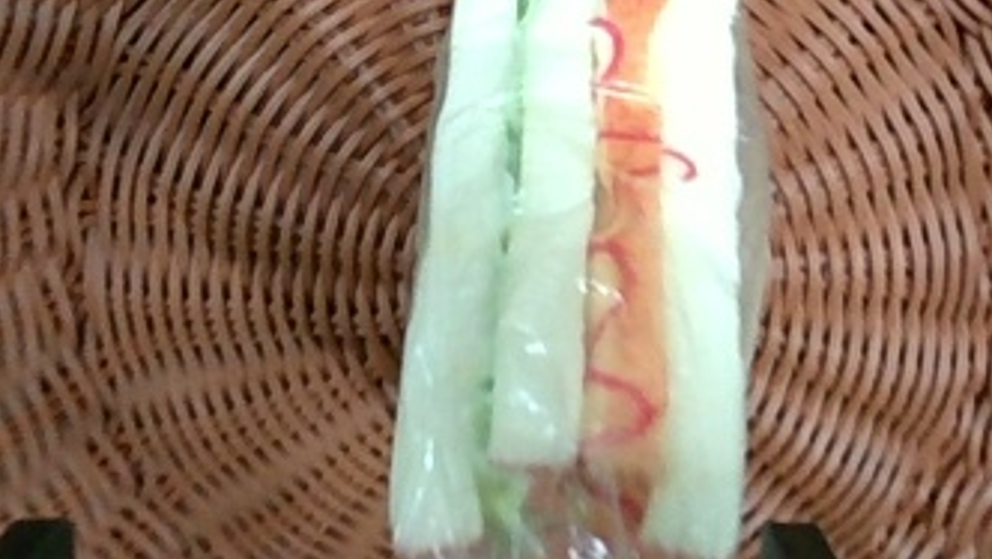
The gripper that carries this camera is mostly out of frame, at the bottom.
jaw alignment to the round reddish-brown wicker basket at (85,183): Left: 87 mm, up: 30 mm
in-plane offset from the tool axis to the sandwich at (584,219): Right: 23 mm, up: 41 mm
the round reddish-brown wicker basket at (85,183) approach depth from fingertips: 114 mm
